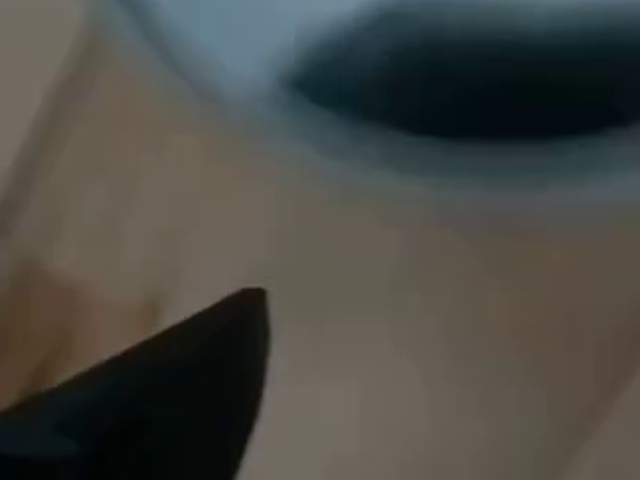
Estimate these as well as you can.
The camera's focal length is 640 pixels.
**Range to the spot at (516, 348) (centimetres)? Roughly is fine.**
13cm

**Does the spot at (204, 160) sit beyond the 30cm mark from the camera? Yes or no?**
no

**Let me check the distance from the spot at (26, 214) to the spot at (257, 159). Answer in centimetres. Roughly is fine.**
5cm

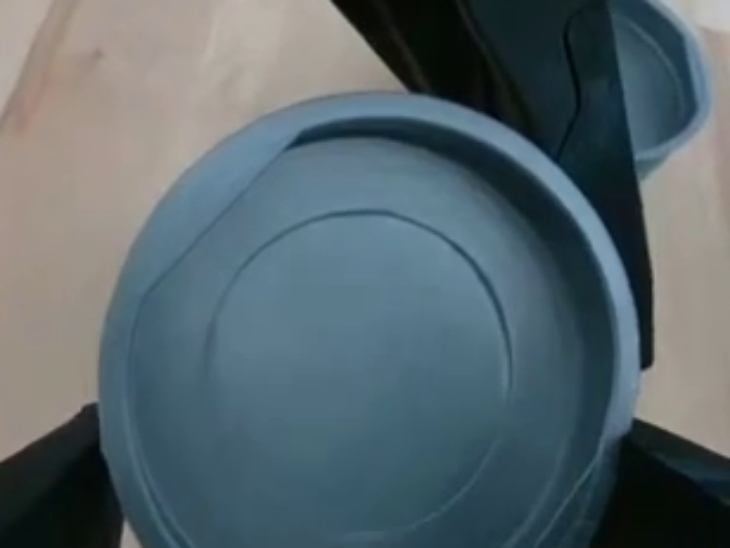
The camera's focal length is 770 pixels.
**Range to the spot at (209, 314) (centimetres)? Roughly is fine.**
9cm

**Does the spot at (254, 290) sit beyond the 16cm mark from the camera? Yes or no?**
no

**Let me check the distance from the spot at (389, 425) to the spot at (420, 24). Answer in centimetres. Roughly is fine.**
5cm

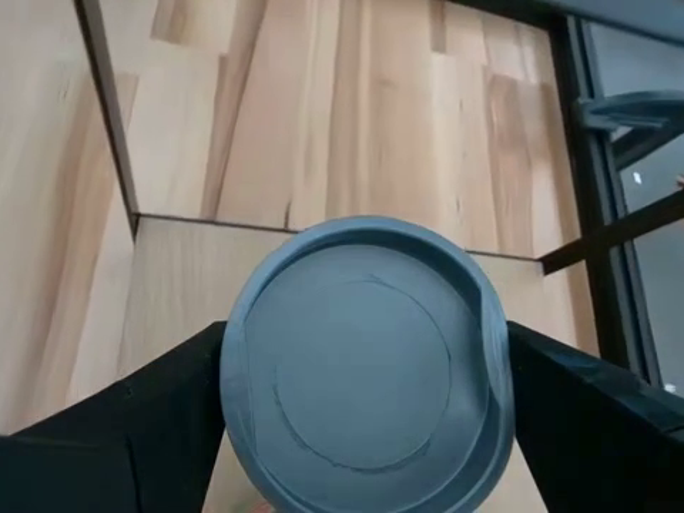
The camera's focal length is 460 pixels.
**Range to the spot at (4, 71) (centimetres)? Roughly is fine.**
24cm

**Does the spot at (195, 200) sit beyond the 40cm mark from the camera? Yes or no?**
no

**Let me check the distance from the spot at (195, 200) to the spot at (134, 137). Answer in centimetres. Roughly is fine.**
5cm

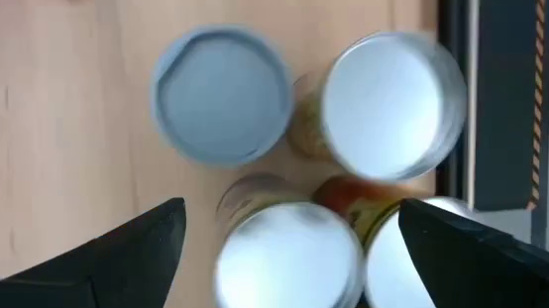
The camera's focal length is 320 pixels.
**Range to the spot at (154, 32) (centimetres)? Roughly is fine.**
23cm

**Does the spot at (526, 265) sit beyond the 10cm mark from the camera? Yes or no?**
no

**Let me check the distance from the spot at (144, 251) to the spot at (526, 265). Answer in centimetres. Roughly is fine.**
8cm

